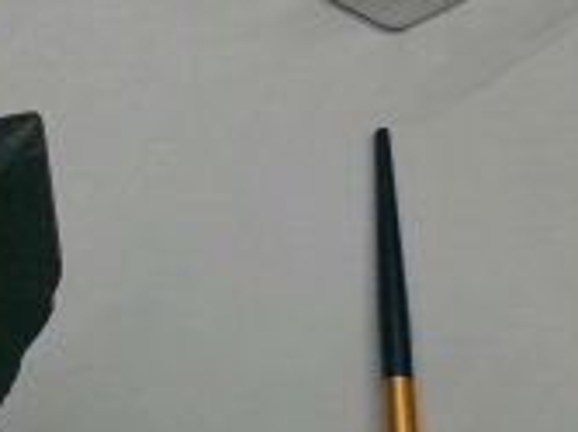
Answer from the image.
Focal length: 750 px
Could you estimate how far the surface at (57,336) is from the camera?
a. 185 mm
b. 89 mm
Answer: a
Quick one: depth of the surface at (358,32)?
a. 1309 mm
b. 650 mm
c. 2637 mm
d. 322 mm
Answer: d
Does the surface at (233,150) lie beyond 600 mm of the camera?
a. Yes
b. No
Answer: b
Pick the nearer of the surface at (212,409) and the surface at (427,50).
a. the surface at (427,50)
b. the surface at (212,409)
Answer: b
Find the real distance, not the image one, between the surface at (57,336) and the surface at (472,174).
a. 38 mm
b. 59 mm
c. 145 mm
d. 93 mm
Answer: c
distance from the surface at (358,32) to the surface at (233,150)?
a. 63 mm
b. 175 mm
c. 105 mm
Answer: c
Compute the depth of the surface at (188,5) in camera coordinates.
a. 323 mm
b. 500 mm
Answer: a
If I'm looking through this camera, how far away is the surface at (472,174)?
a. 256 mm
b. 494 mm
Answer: a
